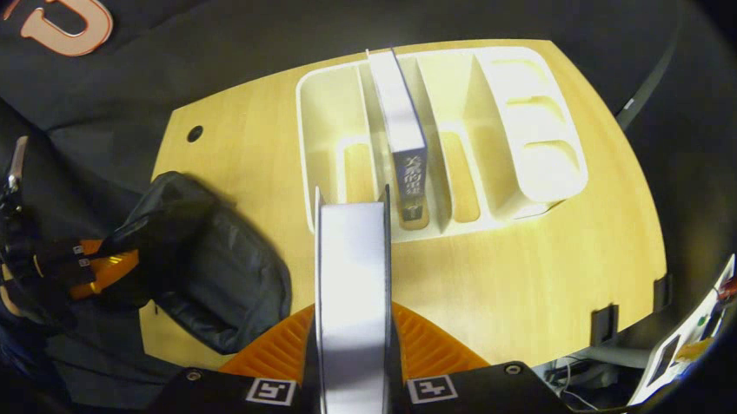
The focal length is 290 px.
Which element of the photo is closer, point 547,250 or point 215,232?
point 547,250

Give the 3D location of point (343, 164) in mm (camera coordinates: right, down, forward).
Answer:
(-43, -85, 482)

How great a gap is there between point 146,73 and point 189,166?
31.1cm

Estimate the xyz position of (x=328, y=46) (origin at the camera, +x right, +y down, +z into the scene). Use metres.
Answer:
(-0.080, -0.404, 0.518)

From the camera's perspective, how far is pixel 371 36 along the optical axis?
49.6cm

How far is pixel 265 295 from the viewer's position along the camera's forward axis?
1.303ft

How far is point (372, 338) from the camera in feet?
0.38

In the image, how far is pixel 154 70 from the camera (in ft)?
1.45

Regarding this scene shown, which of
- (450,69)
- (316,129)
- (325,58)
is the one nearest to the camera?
(450,69)

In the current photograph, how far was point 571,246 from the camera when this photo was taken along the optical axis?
363mm

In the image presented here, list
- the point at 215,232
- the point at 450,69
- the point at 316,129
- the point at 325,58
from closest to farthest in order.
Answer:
the point at 450,69 → the point at 316,129 → the point at 215,232 → the point at 325,58

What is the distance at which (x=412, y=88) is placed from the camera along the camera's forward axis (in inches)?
14.61

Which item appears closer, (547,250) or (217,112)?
(547,250)

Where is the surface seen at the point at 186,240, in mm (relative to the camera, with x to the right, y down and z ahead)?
(-319, 72, 414)

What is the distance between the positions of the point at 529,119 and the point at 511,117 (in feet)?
0.08

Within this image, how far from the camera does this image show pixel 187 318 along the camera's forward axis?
1.345 ft

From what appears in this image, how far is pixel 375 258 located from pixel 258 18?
0.55 metres

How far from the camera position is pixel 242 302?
0.43 metres

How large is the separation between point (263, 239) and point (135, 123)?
0.72 metres

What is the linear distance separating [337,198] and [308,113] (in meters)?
0.17

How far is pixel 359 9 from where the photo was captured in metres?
0.40

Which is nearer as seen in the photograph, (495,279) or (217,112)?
(495,279)

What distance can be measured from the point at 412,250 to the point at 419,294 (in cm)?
7.8
